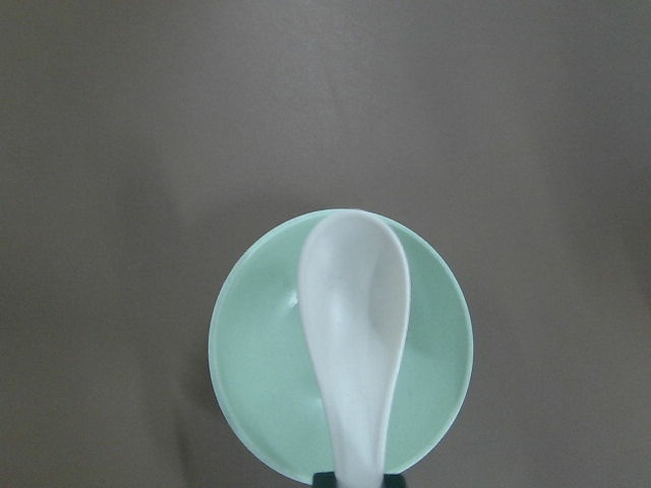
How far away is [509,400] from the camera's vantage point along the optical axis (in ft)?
1.007

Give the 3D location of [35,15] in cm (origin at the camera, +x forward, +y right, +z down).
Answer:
(28.0, -17.3, -13.8)

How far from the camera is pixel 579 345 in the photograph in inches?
12.87

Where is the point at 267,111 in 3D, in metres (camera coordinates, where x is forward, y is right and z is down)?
(0.303, -0.038, -0.087)

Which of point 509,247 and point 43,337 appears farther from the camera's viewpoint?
point 509,247

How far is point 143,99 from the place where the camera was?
0.286 metres

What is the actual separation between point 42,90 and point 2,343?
5.65 inches

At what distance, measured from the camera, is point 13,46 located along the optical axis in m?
0.274

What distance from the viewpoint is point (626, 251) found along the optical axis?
0.350m

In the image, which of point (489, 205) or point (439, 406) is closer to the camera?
point (439, 406)

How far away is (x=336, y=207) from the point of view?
0.991 feet

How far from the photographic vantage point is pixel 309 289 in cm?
15.4

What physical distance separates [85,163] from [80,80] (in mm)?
51

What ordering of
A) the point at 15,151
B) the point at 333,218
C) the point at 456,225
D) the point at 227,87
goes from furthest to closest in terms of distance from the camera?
the point at 456,225 → the point at 227,87 → the point at 15,151 → the point at 333,218

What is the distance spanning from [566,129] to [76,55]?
339 mm

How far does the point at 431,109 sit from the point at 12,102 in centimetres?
26.1

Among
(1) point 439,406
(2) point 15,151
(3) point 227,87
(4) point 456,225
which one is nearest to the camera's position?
(1) point 439,406

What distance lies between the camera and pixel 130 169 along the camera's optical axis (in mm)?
277

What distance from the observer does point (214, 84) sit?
0.978 feet

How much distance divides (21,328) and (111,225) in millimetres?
71

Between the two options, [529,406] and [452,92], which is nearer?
[529,406]

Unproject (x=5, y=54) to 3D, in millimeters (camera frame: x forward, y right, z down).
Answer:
(272, -186, -112)

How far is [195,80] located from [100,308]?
14.9 cm
